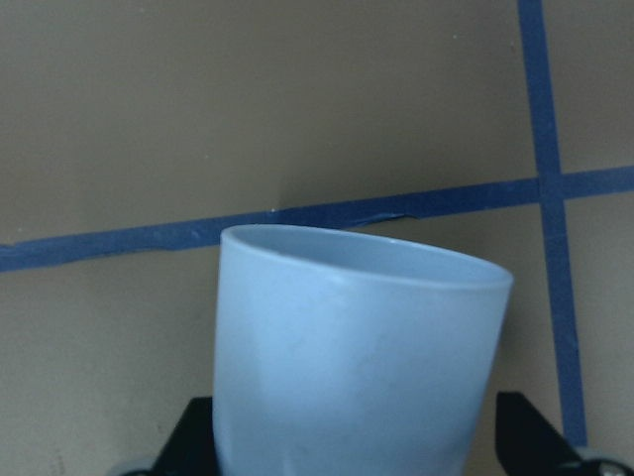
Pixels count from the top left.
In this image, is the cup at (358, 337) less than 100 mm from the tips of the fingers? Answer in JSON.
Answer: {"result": true}
